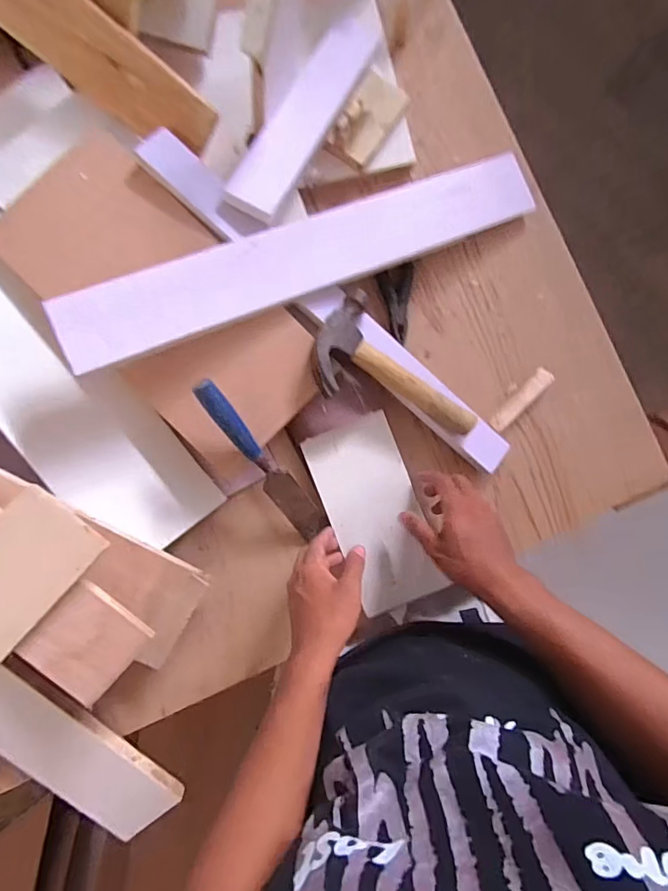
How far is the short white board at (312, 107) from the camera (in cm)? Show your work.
Endpoints: (365, 23), (245, 212)
Physical size ≈ 27.4 cm
Size in the image = √((365 - 245)² + (212 - 23)²) = 224 px
Focal length ≈ 470 px
Depth = focal length × physical size / size in the image = 470 × 27.4 / 224 = 57.5 cm
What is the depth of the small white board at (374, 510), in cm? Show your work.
Endpoints: (341, 427), (409, 603)
Physical size ≈ 23.6 cm
Size in the image = √((409 - 341)² + (603 - 427)²) = 189 px
Depth = focal length × physical size / size in the image = 470 × 23.6 / 189 = 58.7 cm
